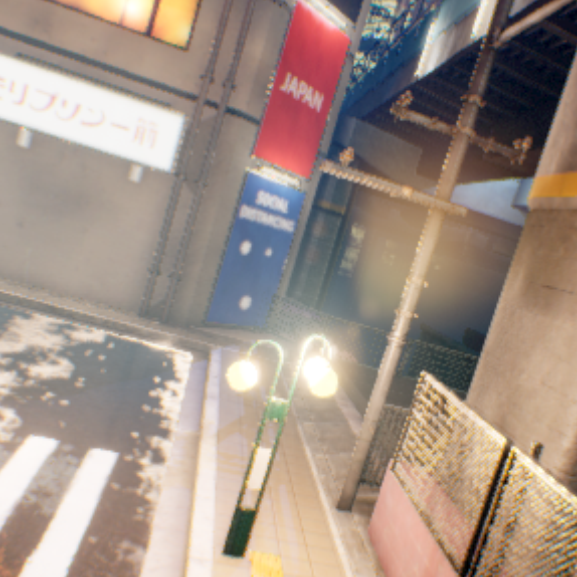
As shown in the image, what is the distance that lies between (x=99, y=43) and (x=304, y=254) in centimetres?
1732

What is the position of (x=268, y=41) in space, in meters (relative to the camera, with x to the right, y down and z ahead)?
(-0.39, -6.32, 17.10)

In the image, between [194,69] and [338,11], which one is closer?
[194,69]

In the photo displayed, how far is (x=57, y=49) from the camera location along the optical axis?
1667 centimetres

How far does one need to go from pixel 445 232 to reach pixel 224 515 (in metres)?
70.8

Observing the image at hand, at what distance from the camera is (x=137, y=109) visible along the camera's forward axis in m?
16.8

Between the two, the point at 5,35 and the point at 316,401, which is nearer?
the point at 316,401

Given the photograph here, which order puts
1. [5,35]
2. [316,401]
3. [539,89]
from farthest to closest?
[539,89] → [5,35] → [316,401]

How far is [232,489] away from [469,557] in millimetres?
3896

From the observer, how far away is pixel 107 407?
412 inches

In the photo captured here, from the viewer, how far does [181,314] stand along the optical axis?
1766 centimetres

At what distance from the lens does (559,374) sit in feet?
23.6

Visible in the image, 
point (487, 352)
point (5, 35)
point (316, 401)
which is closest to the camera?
point (487, 352)

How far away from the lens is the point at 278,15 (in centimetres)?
1711

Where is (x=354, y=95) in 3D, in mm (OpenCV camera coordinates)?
(3793, -10310, 35056)

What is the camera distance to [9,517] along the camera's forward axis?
21.6ft

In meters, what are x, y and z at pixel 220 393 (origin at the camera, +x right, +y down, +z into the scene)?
(-1.20, 1.99, 12.19)

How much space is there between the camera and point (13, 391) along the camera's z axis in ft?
33.1

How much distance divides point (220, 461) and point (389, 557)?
2.93 metres

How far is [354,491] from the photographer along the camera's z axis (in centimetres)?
816

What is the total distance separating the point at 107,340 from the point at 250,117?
6.93 m

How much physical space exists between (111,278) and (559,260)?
12387 mm

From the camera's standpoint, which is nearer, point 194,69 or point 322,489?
point 322,489
